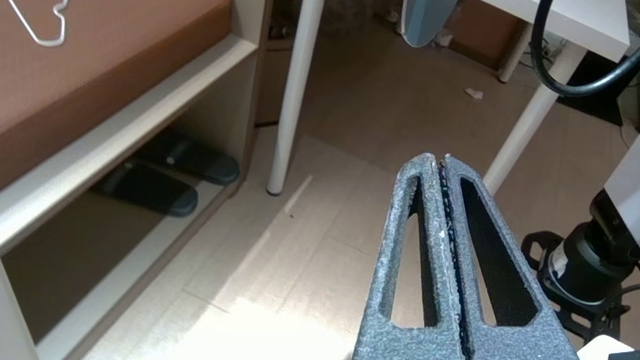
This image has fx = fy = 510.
What is the distance between the camera and pixel (263, 102)? (Unit: centimeters) Just the number. -> 143
is pixel (441, 123) behind pixel (240, 316) depth-wise -> Yes.
Pixel (289, 150) and pixel (240, 316): distance? (Unit: centimeters) Just the number. -> 39
Estimate the distance from the camera to pixel (289, 150). (Unit: centimeters) Just the number. -> 123
